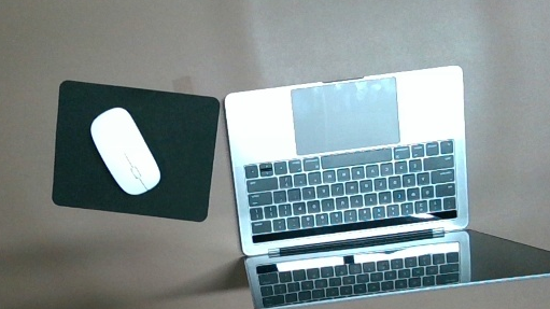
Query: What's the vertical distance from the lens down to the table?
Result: It's 0.546 meters up.
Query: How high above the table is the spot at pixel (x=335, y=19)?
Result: Its height is 0.000 meters.
